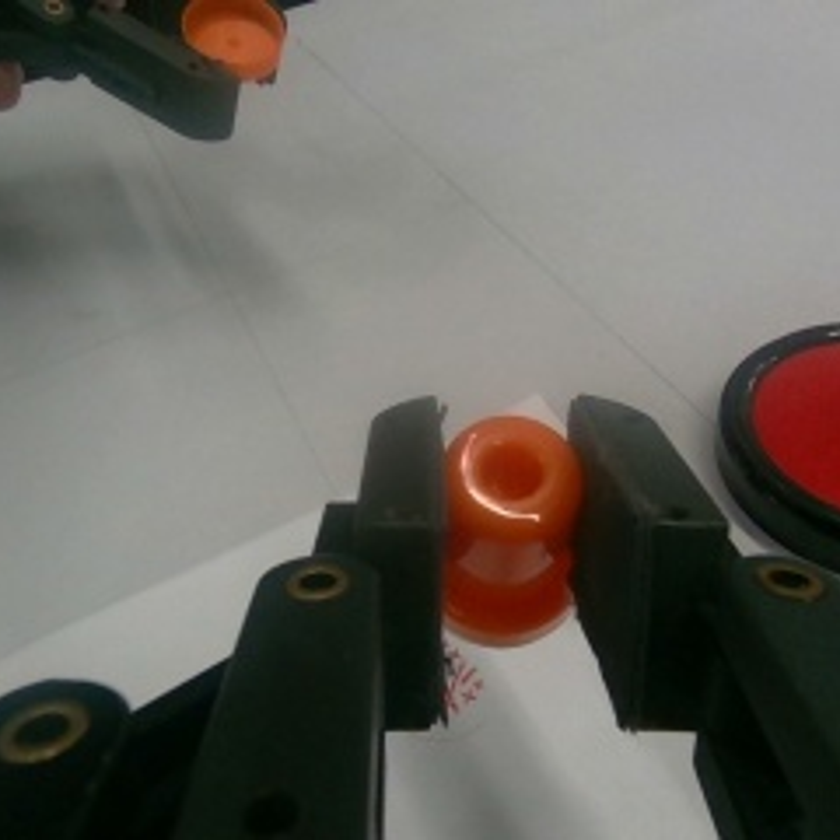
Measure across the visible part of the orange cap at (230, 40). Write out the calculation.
True size ≈ 2.5 cm
Opposite edges: (187, 40), (281, 40)
Size in pixels = 281 - 187 = 94 px
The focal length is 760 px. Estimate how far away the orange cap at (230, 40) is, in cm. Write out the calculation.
Distance = focal length * true size / size in pixels = 760 * 2.5 / 94 = 20.2 cm
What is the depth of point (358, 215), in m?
0.280
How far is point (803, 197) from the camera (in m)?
0.252
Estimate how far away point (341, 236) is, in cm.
27.2
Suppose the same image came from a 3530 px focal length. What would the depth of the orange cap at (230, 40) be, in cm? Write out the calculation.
Distance = focal length * true size / size in pixels = 3530 * 2.5 / 94 = 93.9 cm
